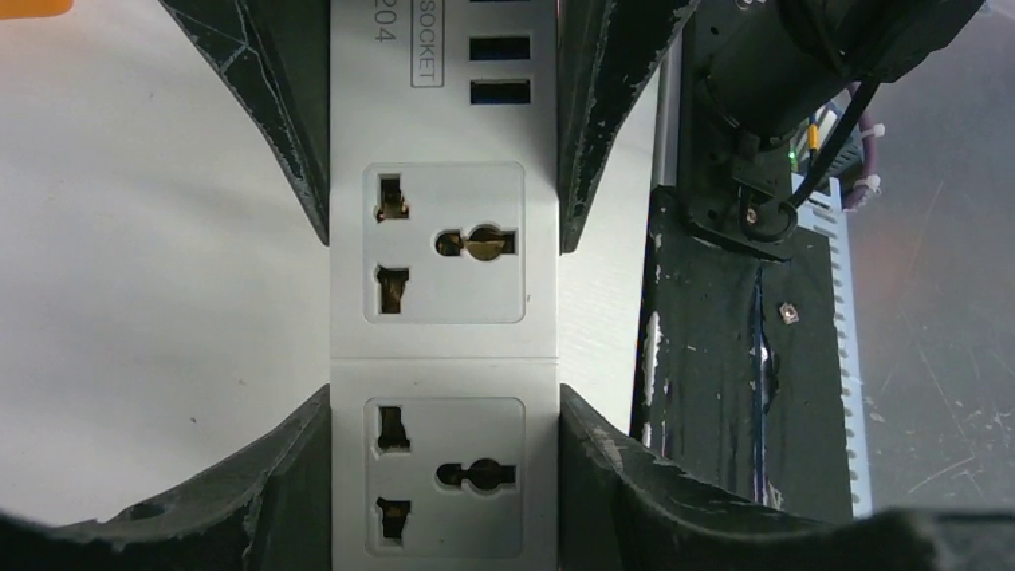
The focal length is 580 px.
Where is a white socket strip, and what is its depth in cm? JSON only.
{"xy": [444, 66], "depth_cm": 12.0}
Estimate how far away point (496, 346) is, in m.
0.120
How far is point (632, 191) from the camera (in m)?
0.303
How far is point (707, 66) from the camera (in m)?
0.338
